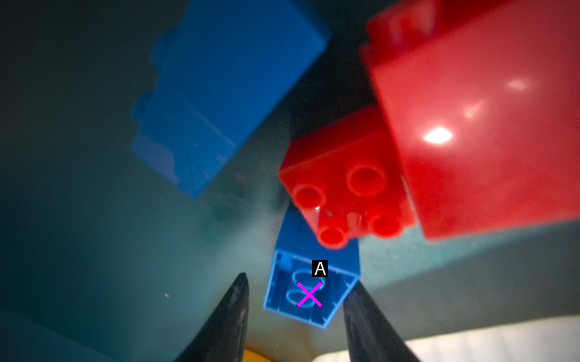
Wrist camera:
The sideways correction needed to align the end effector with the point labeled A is 8 mm right.
